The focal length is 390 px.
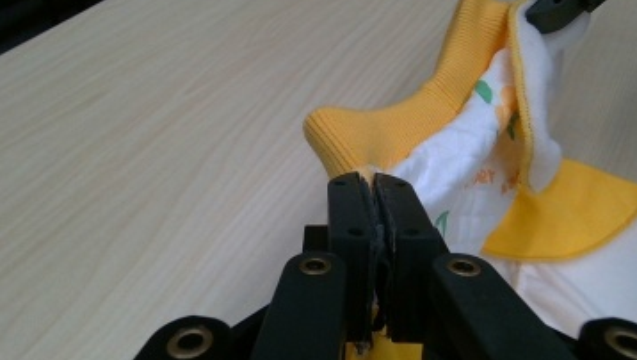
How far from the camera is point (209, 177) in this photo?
0.874 feet

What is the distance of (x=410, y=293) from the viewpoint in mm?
78

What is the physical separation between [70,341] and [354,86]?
0.828 ft

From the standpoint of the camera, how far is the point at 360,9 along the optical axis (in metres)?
0.378

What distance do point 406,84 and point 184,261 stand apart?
0.702ft

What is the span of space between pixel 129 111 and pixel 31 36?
1500mm

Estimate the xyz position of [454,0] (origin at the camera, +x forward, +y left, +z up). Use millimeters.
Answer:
(384, -137, 180)

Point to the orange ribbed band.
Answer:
(419, 122)

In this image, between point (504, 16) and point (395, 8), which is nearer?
point (504, 16)

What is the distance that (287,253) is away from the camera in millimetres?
232

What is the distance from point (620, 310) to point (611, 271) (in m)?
0.023

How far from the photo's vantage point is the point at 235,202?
254 millimetres

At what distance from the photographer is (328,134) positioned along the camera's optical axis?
0.113 metres

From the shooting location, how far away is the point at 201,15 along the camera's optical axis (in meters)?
0.379

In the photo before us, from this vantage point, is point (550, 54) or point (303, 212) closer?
point (550, 54)

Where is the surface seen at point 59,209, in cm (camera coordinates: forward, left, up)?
(25.5, 16.7, -1.9)

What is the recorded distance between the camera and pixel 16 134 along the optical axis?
0.294 m

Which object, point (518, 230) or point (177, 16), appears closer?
point (518, 230)
